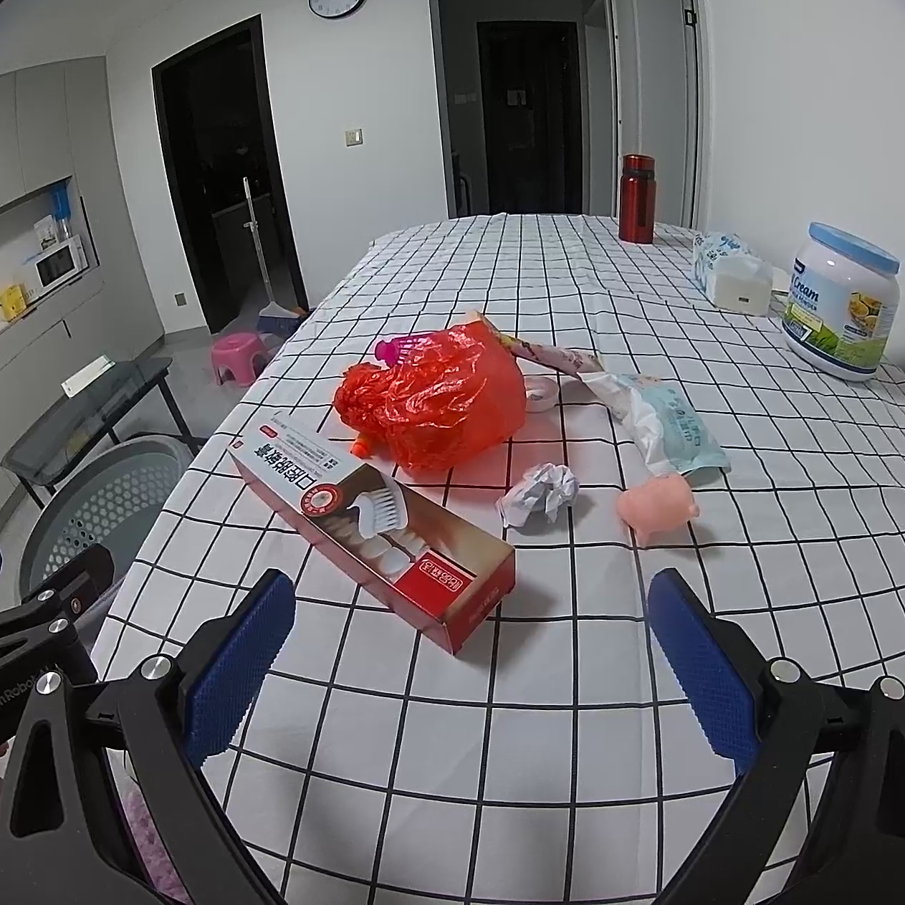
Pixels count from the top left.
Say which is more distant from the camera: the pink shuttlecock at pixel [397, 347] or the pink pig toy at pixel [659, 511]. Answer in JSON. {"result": "pink shuttlecock"}
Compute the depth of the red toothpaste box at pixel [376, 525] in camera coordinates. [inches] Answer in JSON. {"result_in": 8.7}
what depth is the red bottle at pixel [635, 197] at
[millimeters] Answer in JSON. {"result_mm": 708}
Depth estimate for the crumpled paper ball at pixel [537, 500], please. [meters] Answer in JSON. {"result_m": 0.246}
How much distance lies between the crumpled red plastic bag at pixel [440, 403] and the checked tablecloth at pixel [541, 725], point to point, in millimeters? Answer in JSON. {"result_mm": 180}
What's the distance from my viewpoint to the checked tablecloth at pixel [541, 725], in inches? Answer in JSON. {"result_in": 6.7}
